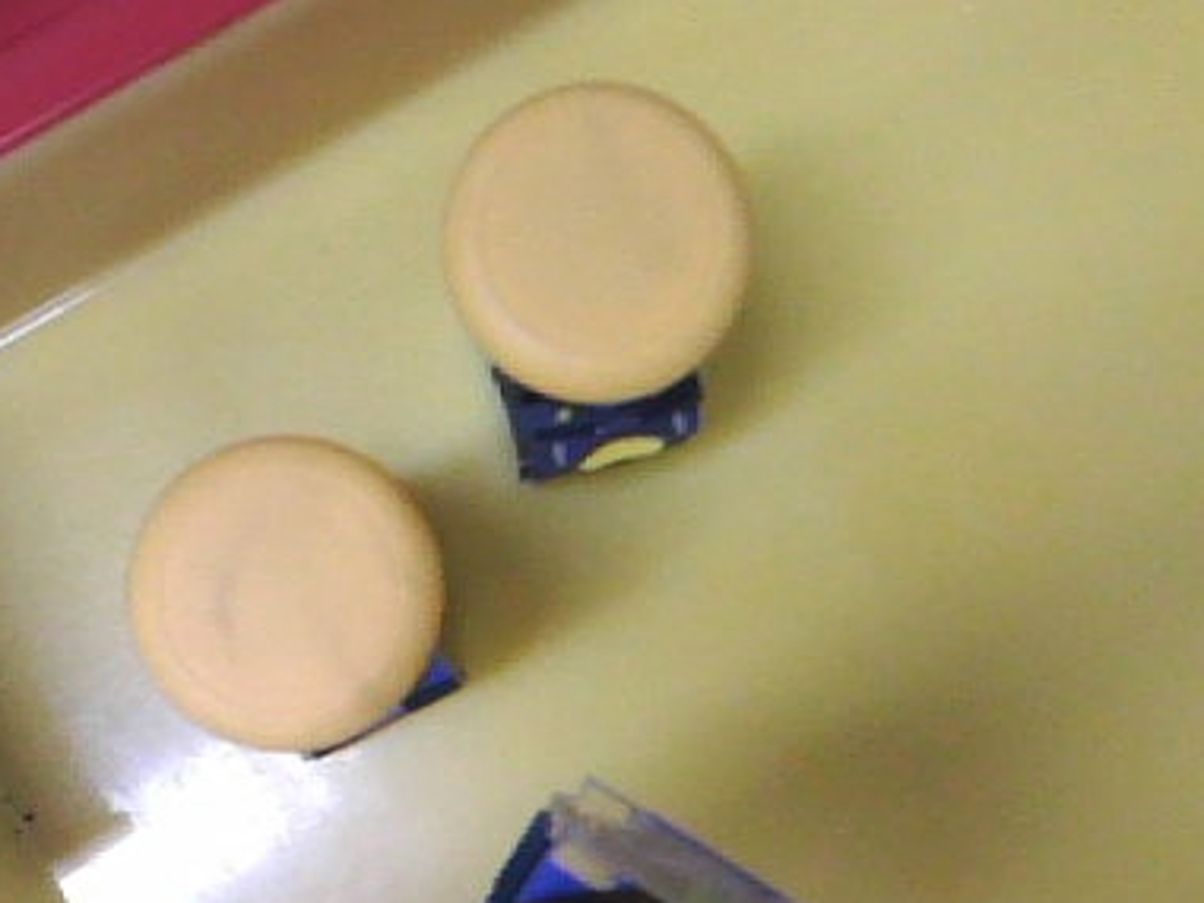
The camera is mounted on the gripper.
Input: For the yellow tray at pixel 1094,603 and the yellow button at pixel 594,229, which is farther from the camera?
1) the yellow button 2) the yellow tray
Output: 2
Input: how wide the yellow button at pixel 594,229 is?
1) 5.5 cm 2) 3.8 cm
Output: 2
Input: Q: distance between the yellow button at pixel 594,229 and the yellow tray at pixel 1094,603?
1) 12.4 cm 2) 5.9 cm 3) 26.0 cm 4) 54.3 cm
Output: 1
